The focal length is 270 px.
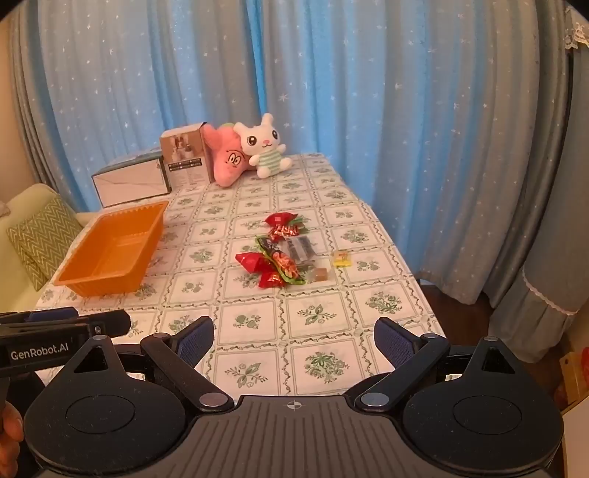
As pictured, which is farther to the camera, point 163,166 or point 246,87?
point 246,87

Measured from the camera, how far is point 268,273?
45.0 cm

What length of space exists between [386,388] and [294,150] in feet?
3.258

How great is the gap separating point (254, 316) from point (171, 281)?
0.189 m

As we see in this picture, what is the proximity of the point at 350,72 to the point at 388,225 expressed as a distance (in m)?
0.646

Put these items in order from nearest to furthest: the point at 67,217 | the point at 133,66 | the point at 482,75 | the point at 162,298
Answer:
the point at 162,298 → the point at 482,75 → the point at 133,66 → the point at 67,217

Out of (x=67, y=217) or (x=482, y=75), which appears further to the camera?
(x=67, y=217)

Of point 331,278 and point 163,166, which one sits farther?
point 163,166

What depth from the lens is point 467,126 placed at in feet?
2.681

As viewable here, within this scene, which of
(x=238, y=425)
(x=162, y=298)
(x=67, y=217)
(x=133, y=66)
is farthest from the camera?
(x=67, y=217)

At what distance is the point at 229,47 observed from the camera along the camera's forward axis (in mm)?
720

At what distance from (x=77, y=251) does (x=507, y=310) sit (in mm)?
1603

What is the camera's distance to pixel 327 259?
1.588ft

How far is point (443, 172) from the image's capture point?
984mm

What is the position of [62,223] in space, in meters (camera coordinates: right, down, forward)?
(-1.231, -0.165, 1.077)

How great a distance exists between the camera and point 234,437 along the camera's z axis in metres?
0.045

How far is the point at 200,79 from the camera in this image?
85.6 centimetres

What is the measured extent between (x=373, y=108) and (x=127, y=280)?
0.932m

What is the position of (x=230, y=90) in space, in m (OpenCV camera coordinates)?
(-0.220, -0.571, 0.822)

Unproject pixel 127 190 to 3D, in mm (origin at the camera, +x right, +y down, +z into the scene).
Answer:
(-541, -207, 764)

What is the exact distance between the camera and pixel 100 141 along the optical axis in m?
1.047

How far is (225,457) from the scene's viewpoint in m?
0.039

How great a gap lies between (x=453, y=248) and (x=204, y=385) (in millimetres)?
1364
